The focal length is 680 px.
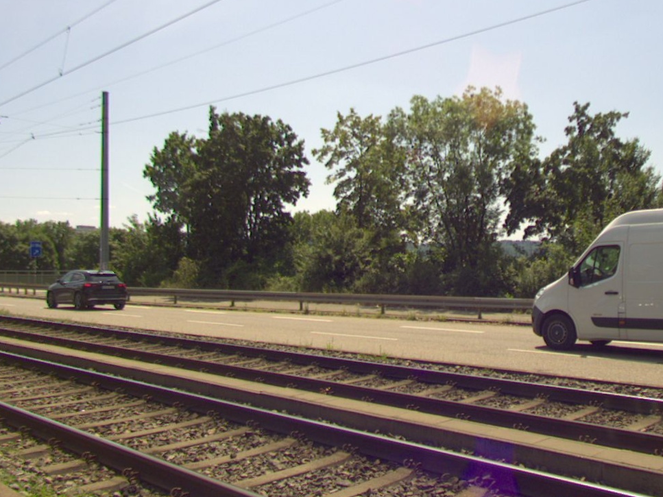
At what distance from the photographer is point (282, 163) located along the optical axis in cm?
4035

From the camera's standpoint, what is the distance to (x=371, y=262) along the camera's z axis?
32.9 metres

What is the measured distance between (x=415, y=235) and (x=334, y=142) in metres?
8.81

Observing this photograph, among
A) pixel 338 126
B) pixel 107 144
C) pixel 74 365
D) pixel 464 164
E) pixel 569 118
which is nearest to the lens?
pixel 74 365

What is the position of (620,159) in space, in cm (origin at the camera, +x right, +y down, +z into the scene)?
(1352, -408, 3073)

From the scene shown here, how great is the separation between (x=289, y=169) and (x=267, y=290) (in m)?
7.81

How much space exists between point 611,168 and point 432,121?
28.9ft

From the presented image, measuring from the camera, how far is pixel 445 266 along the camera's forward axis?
32935 millimetres

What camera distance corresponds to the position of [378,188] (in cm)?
3523

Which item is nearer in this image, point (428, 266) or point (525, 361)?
point (525, 361)

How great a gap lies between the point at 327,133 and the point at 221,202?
271 inches

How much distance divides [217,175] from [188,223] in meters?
3.61

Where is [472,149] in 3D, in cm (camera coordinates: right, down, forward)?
(734, -501, 3521)

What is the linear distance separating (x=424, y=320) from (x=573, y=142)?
15.8 m

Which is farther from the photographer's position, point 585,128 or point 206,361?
point 585,128

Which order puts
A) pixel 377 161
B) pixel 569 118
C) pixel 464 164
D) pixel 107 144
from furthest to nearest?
pixel 107 144, pixel 569 118, pixel 377 161, pixel 464 164

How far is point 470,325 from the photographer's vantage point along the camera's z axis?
21336 mm

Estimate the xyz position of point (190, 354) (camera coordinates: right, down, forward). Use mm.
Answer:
(-2574, 1892, 12987)

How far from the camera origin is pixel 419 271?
28450mm

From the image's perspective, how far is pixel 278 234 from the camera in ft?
129

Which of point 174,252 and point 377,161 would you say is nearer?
point 377,161

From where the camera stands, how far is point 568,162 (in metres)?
27.0

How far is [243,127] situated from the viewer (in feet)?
129
